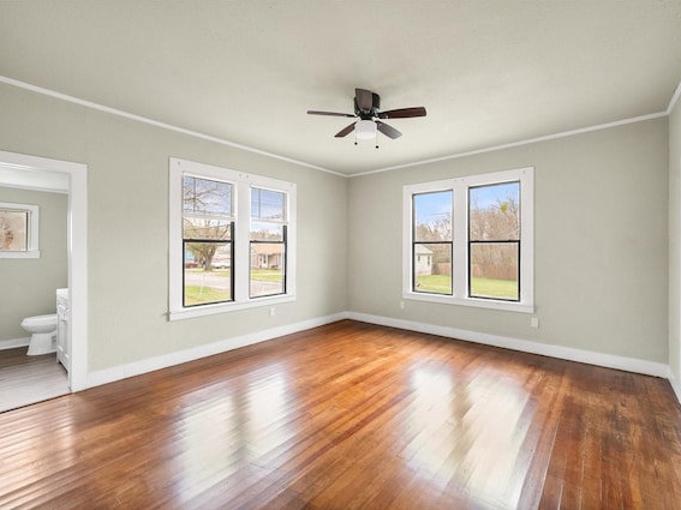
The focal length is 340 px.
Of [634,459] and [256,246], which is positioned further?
[256,246]

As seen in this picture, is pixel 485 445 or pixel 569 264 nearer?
pixel 485 445

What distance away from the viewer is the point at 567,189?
4.25m

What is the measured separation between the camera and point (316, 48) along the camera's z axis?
2.46 m

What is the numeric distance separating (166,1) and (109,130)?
2133 mm

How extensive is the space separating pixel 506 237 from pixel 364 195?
105 inches

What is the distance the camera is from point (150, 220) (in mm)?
3941

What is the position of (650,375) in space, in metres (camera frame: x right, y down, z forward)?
(3.43, 1.33, 3.70)

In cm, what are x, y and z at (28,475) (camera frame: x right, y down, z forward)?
(-191, 135, 210)

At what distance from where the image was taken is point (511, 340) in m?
4.71

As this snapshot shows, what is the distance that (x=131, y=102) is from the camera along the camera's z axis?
342 cm

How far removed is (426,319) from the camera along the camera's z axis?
220 inches

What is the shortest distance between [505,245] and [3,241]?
7.26 meters

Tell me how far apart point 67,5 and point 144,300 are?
2798 mm

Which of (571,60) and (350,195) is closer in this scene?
(571,60)

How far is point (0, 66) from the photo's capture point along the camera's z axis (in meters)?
2.75

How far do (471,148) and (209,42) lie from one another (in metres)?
3.72

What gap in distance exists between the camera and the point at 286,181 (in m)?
5.50

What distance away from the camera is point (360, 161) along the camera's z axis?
5.60 meters

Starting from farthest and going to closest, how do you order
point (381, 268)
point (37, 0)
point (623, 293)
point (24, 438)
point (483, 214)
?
point (381, 268) → point (483, 214) → point (623, 293) → point (24, 438) → point (37, 0)

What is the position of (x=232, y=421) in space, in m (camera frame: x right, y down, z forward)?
(-0.87, 1.35, 2.75)

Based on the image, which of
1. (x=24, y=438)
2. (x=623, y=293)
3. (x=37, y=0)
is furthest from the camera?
(x=623, y=293)

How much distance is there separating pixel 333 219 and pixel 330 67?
12.4ft
